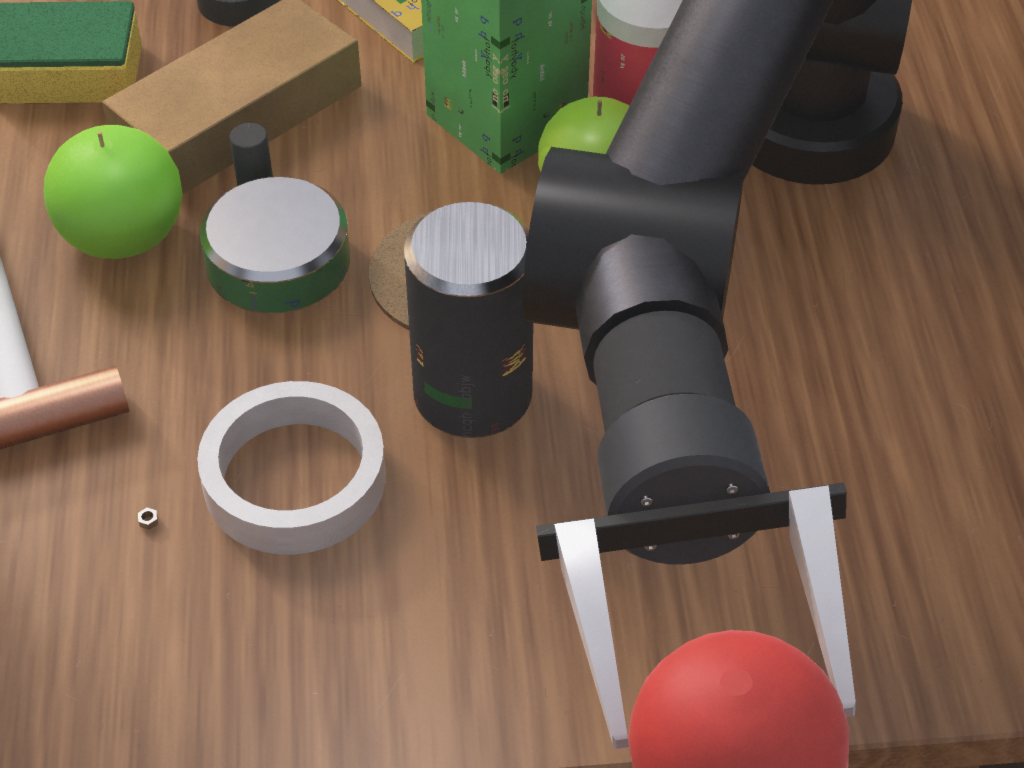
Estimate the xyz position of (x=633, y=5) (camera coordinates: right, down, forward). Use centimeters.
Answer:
(7.1, -22.1, 105.6)

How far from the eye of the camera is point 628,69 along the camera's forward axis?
108.4 centimetres

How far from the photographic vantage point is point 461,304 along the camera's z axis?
0.901m

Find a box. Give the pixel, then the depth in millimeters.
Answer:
(240, 87), 1115 millimeters

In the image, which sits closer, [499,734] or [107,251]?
[499,734]

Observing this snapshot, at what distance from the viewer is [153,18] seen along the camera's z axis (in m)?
1.219

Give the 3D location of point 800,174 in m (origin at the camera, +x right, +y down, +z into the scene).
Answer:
(0.176, -0.128, 1.106)

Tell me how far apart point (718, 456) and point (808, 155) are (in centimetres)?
43.5

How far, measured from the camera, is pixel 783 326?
1041 mm

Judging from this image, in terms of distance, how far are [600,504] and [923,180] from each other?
0.323m

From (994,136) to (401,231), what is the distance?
382 millimetres

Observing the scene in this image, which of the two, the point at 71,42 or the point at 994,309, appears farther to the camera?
the point at 71,42

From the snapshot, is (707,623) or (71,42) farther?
(71,42)

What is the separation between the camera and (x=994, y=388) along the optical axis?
1011 millimetres

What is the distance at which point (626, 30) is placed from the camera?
3.489 feet

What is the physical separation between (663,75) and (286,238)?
0.299 meters

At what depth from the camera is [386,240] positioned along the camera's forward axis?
1.079 meters

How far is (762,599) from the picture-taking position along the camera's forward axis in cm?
92.2
